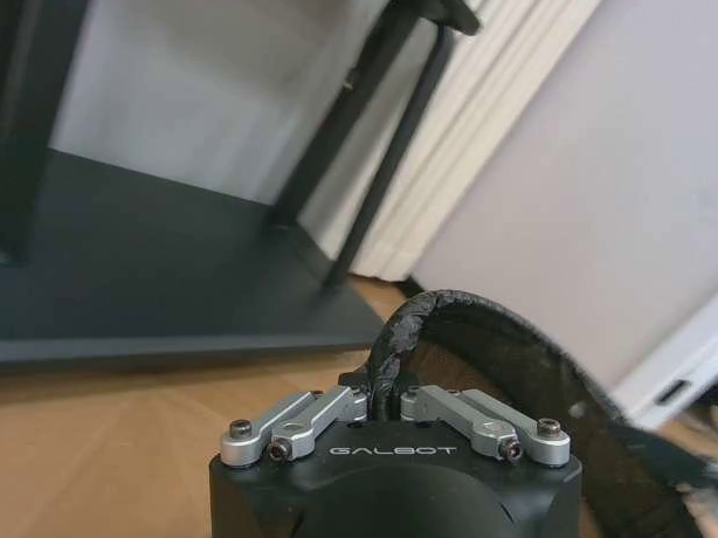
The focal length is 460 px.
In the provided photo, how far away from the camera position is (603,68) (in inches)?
42.15

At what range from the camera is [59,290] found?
1.615 feet

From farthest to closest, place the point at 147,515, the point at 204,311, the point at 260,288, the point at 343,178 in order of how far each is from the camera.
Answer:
the point at 343,178, the point at 260,288, the point at 204,311, the point at 147,515

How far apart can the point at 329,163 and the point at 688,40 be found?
31.39 inches

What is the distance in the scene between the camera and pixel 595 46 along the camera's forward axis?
1.08 metres

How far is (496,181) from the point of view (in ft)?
3.98

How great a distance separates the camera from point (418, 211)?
1.17 meters

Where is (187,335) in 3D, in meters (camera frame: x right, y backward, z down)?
(-0.208, -0.557, 0.080)

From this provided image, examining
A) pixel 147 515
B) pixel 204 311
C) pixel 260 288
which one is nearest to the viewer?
pixel 147 515

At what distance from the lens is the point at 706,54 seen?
951mm

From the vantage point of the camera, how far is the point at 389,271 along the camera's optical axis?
4.136 feet

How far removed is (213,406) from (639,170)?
0.98m

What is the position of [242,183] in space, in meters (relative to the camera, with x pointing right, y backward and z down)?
(-0.254, -1.007, -0.188)

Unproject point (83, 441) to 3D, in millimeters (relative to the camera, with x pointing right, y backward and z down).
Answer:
(-283, -465, 177)

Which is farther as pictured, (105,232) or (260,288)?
(260,288)

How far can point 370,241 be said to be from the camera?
1.14 meters

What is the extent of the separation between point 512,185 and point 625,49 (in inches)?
14.87

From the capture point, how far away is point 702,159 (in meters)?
0.94

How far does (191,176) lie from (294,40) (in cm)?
32.8

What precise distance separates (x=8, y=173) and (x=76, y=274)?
13.2cm

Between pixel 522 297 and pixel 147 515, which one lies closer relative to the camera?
pixel 147 515

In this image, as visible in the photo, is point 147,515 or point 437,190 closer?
point 147,515

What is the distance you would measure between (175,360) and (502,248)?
0.89 m
